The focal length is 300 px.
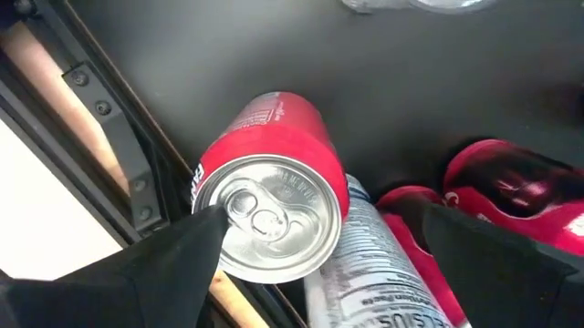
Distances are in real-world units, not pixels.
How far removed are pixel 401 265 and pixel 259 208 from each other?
0.223 ft

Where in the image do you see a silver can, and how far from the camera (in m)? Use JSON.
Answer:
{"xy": [379, 272], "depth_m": 0.119}

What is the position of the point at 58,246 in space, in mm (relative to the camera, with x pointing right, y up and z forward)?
(-187, -63, 232)

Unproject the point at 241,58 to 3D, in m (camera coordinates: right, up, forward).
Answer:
(-0.036, 0.073, 0.200)

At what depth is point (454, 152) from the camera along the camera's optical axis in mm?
231

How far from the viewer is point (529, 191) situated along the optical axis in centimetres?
16.1

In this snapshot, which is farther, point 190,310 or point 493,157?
point 493,157

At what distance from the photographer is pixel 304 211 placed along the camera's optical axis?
10.3 centimetres

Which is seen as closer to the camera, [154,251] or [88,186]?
[154,251]

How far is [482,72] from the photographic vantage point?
208 millimetres

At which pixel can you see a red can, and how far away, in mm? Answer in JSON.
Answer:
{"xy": [269, 205], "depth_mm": 101}

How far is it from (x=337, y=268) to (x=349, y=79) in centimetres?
13.4

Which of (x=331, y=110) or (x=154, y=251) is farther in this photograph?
(x=331, y=110)

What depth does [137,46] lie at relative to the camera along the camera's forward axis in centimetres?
19.5

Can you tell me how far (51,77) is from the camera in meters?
0.197

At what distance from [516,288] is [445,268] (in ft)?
0.079

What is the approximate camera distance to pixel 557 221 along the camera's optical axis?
141 mm

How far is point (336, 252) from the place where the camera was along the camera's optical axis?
135mm

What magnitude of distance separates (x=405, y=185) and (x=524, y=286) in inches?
7.16
